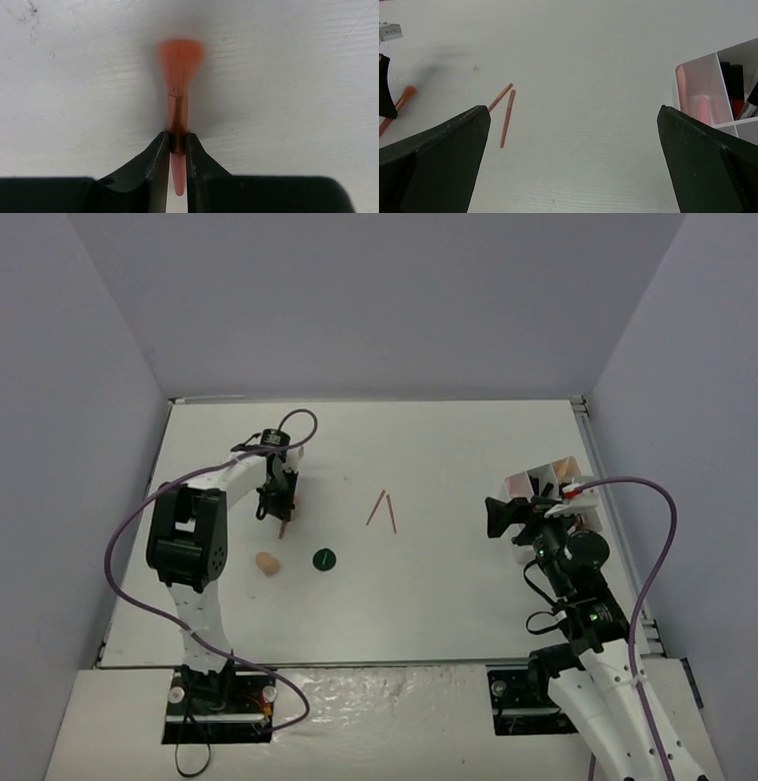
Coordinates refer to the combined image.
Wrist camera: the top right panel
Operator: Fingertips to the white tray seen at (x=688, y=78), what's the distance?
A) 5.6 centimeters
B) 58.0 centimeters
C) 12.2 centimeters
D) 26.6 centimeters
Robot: D
